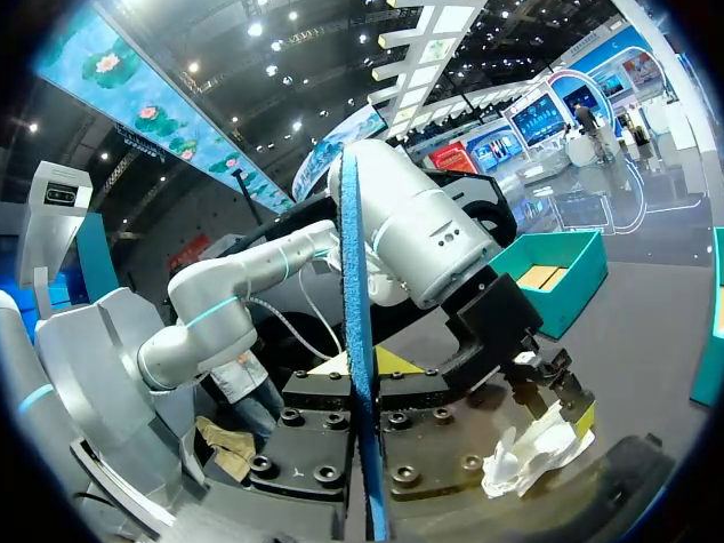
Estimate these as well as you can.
Judging by eye, the point at (459, 361) is 0.17 meters from the camera.
The nearer to the camera, of the point at (169, 242) and the point at (443, 117), is the point at (169, 242).
The point at (216, 233) has a depth from the camera of 6.00 meters.
From where the picture was taken, the point at (235, 138) is about 4.96 meters away.
The z-distance from the camera to the point at (279, 128) is 5.45 meters.
The z-distance from the camera to the point at (540, 134) is 4.76 meters.
